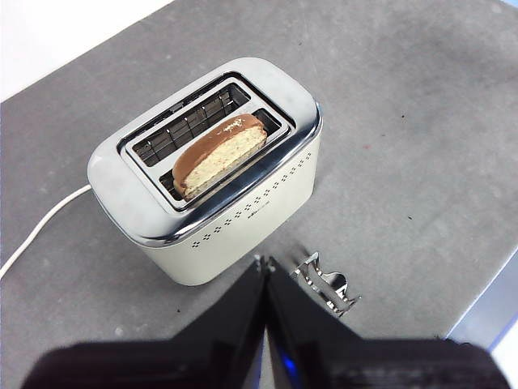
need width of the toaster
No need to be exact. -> 250 mm
